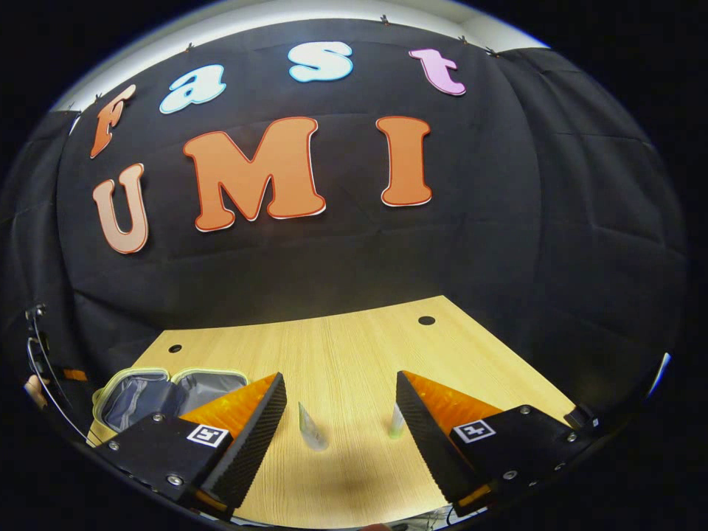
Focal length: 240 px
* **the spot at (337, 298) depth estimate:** 73 cm
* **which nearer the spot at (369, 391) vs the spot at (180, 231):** The spot at (369, 391)
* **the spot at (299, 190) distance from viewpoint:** 56 cm
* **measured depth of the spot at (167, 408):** 27 cm
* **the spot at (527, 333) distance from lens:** 72 cm
